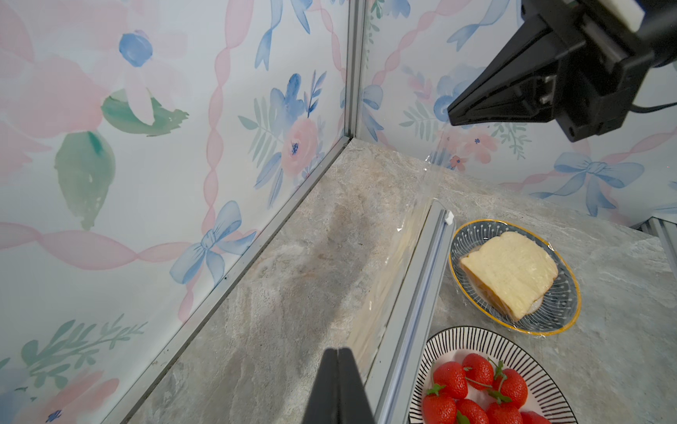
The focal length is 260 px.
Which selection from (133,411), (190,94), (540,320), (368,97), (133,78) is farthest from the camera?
(368,97)

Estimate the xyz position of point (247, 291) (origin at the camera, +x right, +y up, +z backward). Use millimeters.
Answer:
(-156, -127, -447)

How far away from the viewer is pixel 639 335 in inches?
16.56

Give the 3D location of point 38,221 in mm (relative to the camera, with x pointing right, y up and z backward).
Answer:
(-263, -8, -227)

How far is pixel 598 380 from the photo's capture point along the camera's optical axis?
14.91 inches

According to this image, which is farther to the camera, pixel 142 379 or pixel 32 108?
pixel 142 379

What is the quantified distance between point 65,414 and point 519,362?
56.6 centimetres

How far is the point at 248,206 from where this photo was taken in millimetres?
487

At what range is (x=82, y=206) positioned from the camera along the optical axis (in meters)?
0.253

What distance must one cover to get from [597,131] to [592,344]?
386mm

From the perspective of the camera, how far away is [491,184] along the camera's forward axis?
639mm

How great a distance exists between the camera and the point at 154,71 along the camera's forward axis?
0.895 feet

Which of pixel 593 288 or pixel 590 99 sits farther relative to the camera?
pixel 593 288

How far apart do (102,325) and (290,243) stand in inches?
11.15

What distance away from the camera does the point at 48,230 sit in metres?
0.235

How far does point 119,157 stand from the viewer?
26.9 centimetres

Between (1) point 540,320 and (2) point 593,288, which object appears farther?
(2) point 593,288

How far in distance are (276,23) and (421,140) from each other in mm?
464

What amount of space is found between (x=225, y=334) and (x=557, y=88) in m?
0.475

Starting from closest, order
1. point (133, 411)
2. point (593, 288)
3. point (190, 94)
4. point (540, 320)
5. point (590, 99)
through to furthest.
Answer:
point (590, 99), point (190, 94), point (133, 411), point (540, 320), point (593, 288)

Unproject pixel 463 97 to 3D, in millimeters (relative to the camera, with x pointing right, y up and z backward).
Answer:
(109, 93, -228)

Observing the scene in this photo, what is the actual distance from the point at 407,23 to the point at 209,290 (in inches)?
25.66

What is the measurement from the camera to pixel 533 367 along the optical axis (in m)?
0.352
